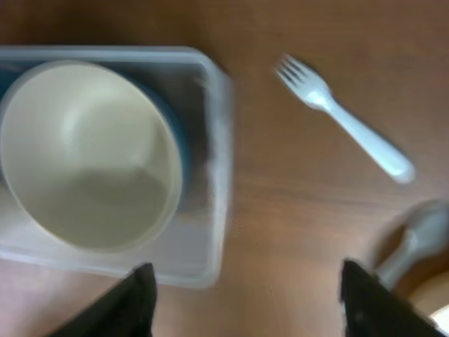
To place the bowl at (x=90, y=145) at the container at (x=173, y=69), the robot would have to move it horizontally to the right in the image.
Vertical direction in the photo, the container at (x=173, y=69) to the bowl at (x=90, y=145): down.
